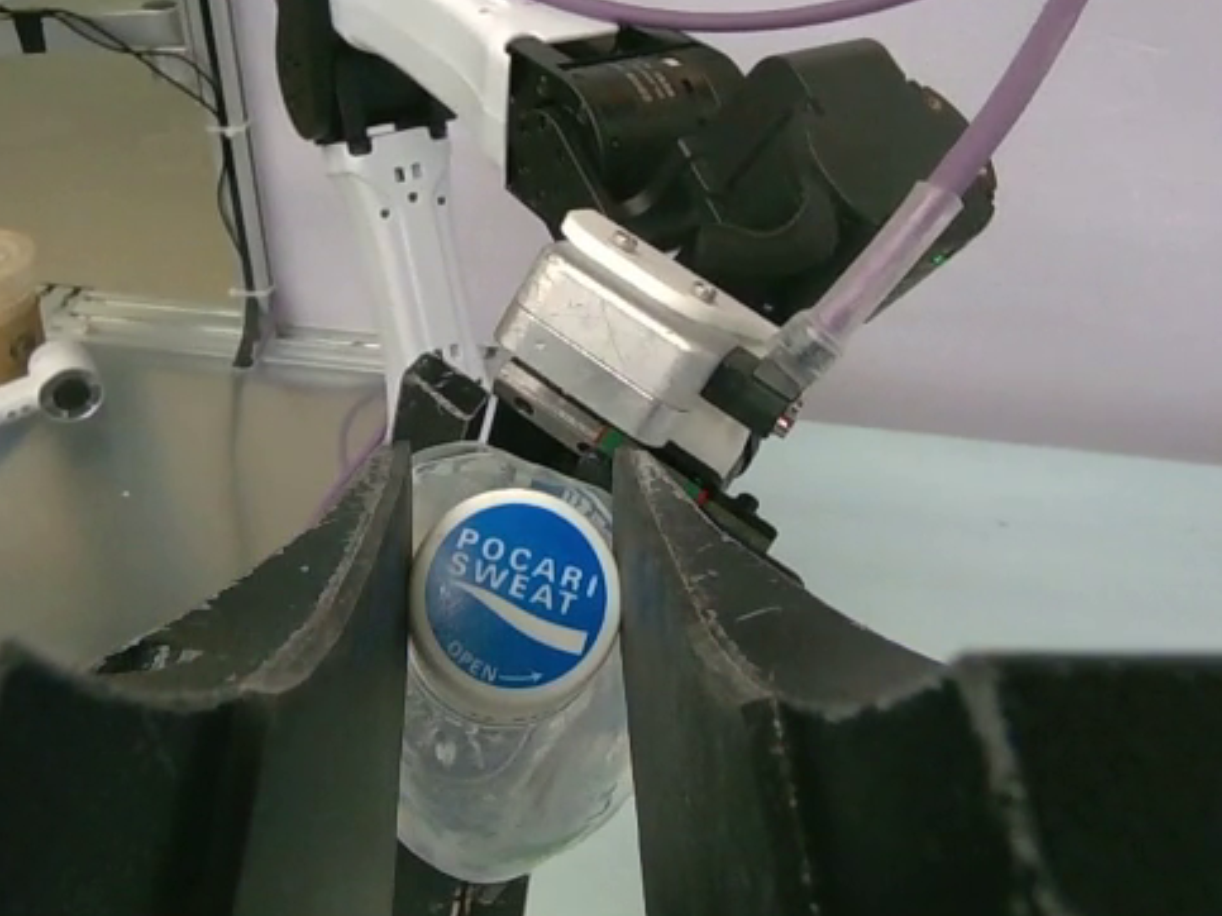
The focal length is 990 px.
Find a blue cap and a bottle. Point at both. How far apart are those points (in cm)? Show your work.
Blue cap: at (512, 585), depth ≈ 12.7 cm
Bottle: at (497, 656), depth ≈ 12.5 cm
Offset across the image ≈ 0.9 cm
Depth offset = 12.7 - 12.5 = 0.2 cm
Distance = √(offset across the image² + depth offset²) = √(0.9² + 0.2²) = 0.9 cm
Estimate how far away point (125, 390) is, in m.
0.900
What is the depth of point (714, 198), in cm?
28.6
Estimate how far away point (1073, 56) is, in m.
0.725
